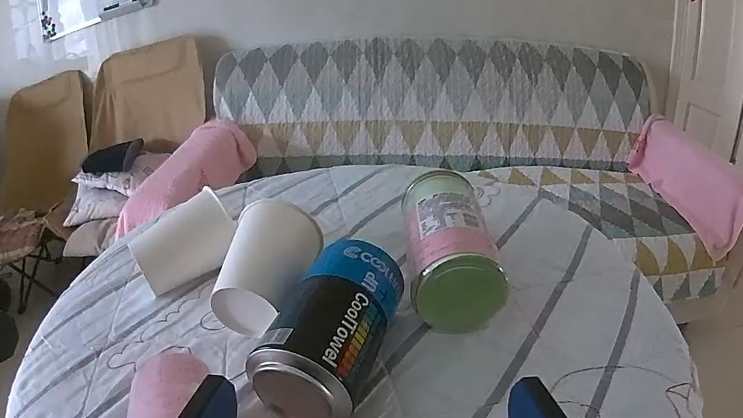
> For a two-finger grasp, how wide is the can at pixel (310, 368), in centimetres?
6.0
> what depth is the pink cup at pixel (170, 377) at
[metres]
0.200
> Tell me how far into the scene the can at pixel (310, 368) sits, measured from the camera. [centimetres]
20.7
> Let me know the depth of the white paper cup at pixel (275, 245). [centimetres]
29.7
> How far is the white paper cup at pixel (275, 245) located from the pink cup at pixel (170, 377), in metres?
0.127
